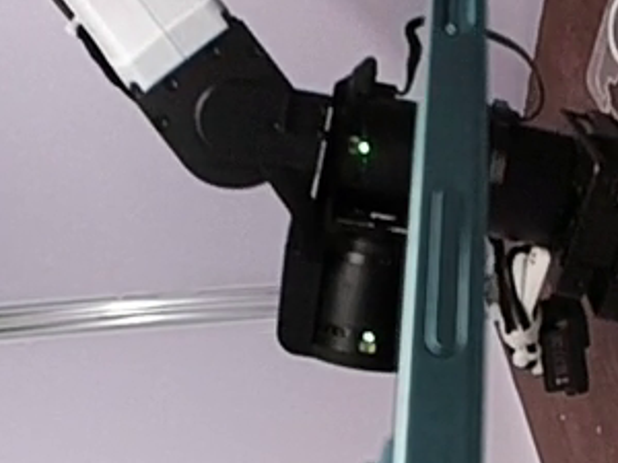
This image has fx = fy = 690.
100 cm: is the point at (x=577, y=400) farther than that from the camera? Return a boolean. False
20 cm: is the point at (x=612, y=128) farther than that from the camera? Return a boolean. True
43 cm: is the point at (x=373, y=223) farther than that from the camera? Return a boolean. False
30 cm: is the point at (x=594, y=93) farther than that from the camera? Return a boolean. True
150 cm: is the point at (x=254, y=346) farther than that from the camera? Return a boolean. False
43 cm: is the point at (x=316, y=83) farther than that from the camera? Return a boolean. True
